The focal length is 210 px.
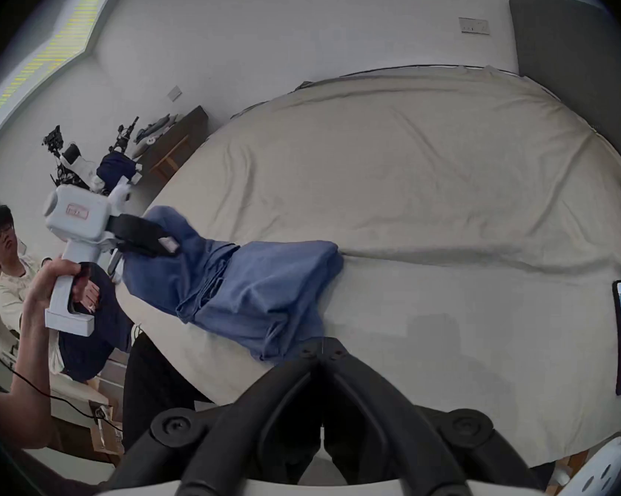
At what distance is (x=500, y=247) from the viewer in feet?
0.608

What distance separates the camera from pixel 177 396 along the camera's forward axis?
0.291 m

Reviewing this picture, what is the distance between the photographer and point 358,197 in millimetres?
328

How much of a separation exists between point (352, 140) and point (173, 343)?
0.561 meters

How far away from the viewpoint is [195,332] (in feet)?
0.966

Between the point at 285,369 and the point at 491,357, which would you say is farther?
the point at 491,357

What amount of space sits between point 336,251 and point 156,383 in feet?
1.365

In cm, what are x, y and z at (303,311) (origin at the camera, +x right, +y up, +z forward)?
(-0.9, -7.0, 22.4)

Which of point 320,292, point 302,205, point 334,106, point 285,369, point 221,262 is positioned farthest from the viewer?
point 334,106

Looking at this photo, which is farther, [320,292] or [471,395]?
[320,292]

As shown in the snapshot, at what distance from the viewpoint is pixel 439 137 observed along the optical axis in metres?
0.344

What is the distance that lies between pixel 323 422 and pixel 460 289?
0.628ft

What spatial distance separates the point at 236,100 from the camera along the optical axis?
52.49 inches

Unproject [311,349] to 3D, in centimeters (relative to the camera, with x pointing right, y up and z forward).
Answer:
(0.0, -4.7, 9.1)

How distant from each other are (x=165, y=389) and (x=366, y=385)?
43.3cm

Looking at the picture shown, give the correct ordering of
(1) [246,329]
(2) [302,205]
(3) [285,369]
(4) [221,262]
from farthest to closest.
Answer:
(2) [302,205]
(4) [221,262]
(1) [246,329]
(3) [285,369]

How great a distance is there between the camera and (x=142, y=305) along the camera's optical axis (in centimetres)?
41.5

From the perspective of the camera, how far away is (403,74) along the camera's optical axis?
0.687m

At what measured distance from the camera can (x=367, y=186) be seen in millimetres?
335

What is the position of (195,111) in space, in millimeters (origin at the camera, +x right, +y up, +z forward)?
(-978, 1145, 1370)

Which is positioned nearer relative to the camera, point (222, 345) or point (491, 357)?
point (491, 357)

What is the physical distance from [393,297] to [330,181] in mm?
249

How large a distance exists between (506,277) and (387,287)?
5.71 inches
